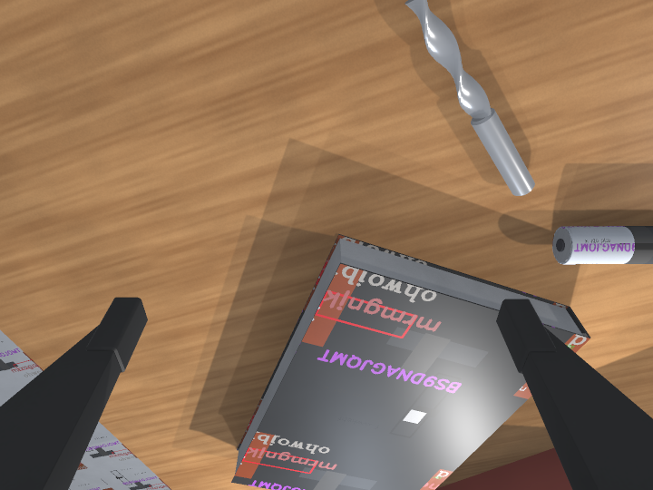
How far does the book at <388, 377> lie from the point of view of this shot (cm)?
Around 28.0 cm.
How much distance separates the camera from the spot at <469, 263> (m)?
Around 0.264 m.
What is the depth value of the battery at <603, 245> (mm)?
Around 233 mm.
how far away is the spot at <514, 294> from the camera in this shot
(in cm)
Around 27.4 cm.
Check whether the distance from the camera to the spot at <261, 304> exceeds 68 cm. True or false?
False.
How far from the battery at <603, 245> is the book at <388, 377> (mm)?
Around 144 mm.
